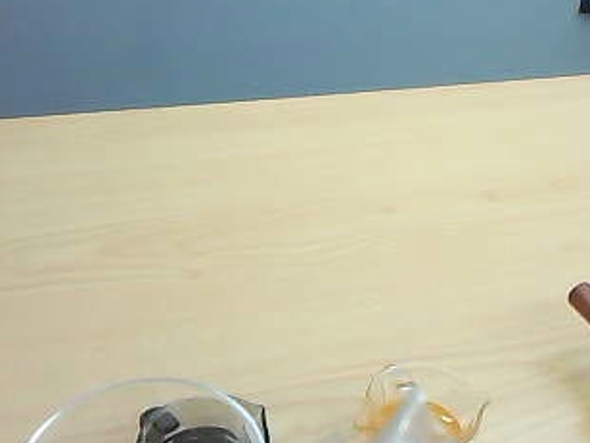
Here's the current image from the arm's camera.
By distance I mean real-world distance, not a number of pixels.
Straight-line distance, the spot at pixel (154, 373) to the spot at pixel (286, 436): 91 mm.
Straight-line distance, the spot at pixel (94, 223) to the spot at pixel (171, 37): 1369 mm.
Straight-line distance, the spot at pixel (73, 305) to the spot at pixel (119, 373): 67 mm.
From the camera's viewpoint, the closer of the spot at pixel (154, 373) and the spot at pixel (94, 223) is the spot at pixel (154, 373).
